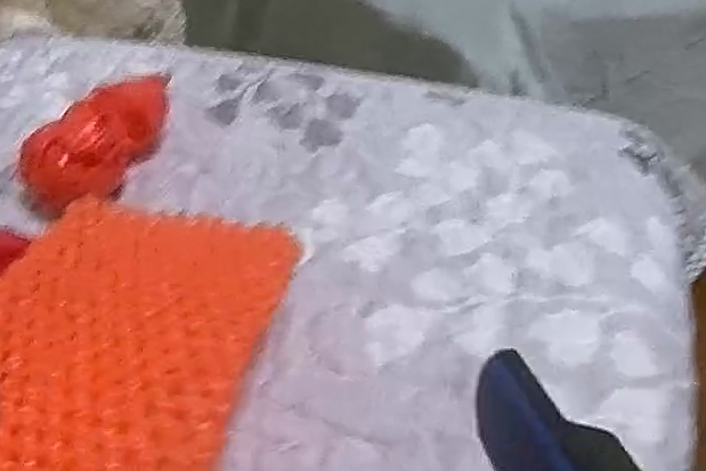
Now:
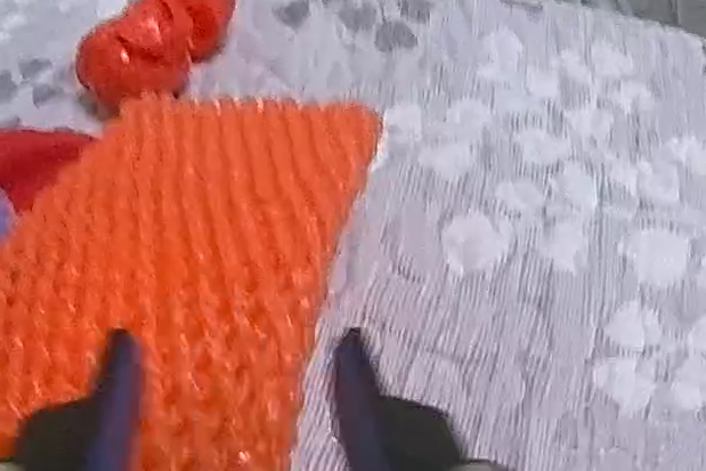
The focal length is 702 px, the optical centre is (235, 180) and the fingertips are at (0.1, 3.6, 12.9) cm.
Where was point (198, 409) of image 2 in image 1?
out of view
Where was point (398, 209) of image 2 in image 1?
[321, 302]
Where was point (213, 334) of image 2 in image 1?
[139, 428]
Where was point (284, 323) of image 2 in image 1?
[203, 421]
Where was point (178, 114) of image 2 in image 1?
[112, 219]
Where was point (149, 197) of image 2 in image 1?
[85, 299]
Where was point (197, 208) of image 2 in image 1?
[129, 309]
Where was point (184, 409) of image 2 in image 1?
out of view
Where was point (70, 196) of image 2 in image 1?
[13, 294]
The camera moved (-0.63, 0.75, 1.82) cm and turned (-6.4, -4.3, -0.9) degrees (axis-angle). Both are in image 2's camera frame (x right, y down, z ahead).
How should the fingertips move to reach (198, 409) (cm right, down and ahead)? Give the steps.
Same point in image 1: out of view, so can't triangulate
Depth by eye ≈ 13.9 cm
Right of the camera ≈ -0.8 cm
Down from the camera ≈ 4.7 cm
Offset = (right, down, depth) - fingertips = (-0.8, 4.7, 13.9) - (0.1, 3.6, 12.9) = (-0.9, 1.1, 1.0) cm
Between the fingers? maybe
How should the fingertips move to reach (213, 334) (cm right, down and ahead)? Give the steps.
Same point in image 1: (139, 428)
Lens distortion: too large to triangulate
Depth by eye ≈ 15.1 cm
Right of the camera = (x - centre x) × depth / focal length = (213 - 235) × 15.1 / 702 = -0.5 cm
Down from the camera = (y - centre y) × depth / focal length = (334 - 180) × 15.1 / 702 = 3.3 cm
Offset = (right, down, depth) - fingertips = (-0.5, 3.3, 15.1) - (0.1, 3.6, 12.9) = (-0.6, -0.3, 2.2) cm
Between the fingers? no
